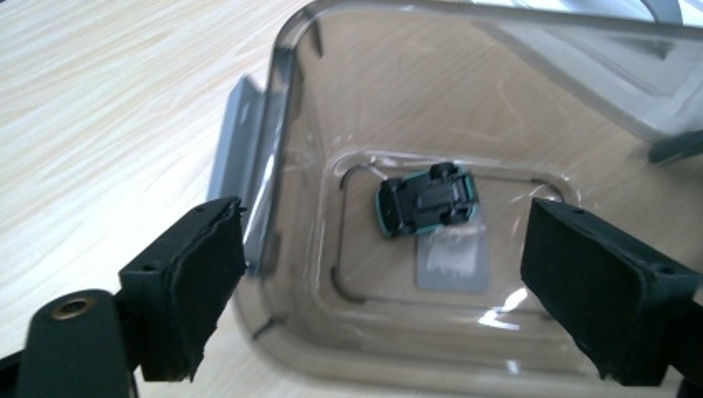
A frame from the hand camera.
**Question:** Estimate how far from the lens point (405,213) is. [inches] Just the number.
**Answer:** 9.4

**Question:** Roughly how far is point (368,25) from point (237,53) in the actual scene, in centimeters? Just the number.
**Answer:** 17.9

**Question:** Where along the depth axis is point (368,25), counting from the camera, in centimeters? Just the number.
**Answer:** 17.3

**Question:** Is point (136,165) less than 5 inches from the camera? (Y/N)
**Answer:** N

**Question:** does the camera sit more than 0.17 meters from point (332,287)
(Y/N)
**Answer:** Y

